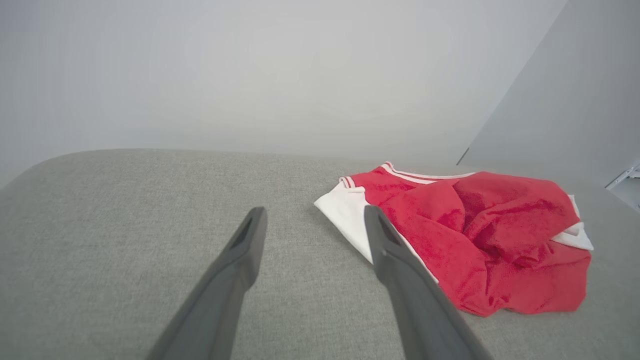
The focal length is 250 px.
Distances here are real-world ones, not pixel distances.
[request] If I drew a straight line from the spot at pixel (293, 200) to the spot at pixel (486, 60), how long would it be? Roughly is fine. Reply in plain English.
[reply] Close to 56 cm.
[request] I need to know: is the spot at pixel (293, 200) nearer the camera than the spot at pixel (141, 96) is?
[reply] yes
[request] the depth at the spot at pixel (79, 28)? Roughly is fine. Reply in plain English.
[reply] I'd estimate 40 cm.
[request] Relative to the camera, is the spot at pixel (289, 183) nearer than the spot at pixel (68, 83)?
[reply] yes
[request] In terms of distance from the camera, does the spot at pixel (486, 60) exceed the spot at pixel (471, 347)?
[reply] yes
[request] Please estimate how far the spot at pixel (289, 183) lies from the spot at pixel (141, 96). Roughly is fine. Reply in plain English.
[reply] The distance is about 41 cm.
[request] How far apart, point to point, are the spot at pixel (68, 83) and the spot at pixel (79, 28)? Roughly is fine. Reply in plain English.
[reply] Looks like 12 cm.
